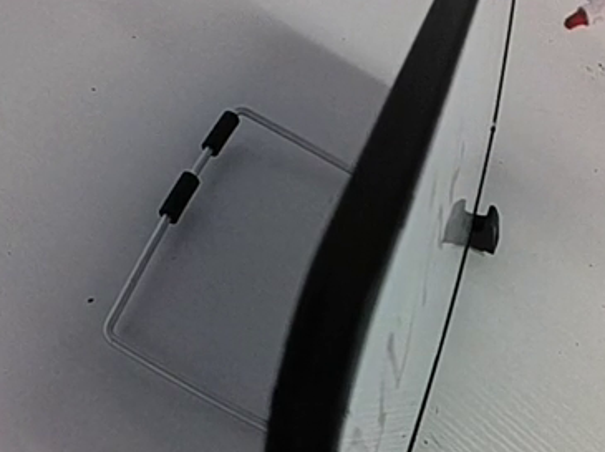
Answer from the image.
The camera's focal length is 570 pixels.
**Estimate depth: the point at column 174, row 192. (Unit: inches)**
about 11.4 in

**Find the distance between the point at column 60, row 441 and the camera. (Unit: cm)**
about 21.7 cm

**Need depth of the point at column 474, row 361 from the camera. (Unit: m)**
about 0.285 m

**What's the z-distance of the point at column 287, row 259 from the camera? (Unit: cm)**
about 29.2 cm

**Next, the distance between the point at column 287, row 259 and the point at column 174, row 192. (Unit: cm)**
about 6.8 cm

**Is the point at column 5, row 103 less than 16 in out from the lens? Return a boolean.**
true

